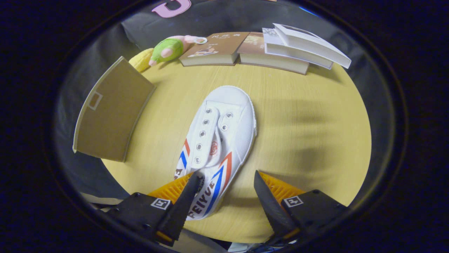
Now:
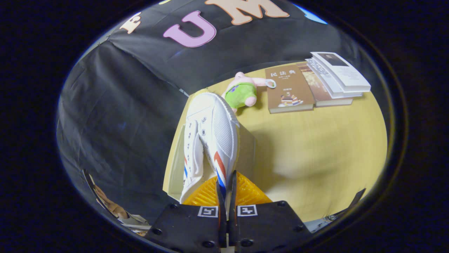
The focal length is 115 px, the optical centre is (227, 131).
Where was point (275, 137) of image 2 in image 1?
[170, 89]
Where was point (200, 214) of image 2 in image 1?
on the gripper
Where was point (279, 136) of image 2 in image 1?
[174, 89]
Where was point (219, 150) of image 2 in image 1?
moved
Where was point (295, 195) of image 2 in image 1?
[162, 168]
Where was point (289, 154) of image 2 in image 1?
[172, 109]
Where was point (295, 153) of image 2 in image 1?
[178, 109]
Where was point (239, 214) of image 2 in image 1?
on the gripper
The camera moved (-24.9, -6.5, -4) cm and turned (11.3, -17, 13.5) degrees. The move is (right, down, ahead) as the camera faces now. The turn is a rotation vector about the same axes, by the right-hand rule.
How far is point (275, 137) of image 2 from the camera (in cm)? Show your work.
Same point in image 1: (170, 89)
Lens distortion: too large to triangulate
Estimated depth ~ 36.4 cm
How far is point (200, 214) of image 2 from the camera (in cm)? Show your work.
Same point in image 1: it moves with the camera, so can't triangulate
Estimated depth ~ 5.5 cm
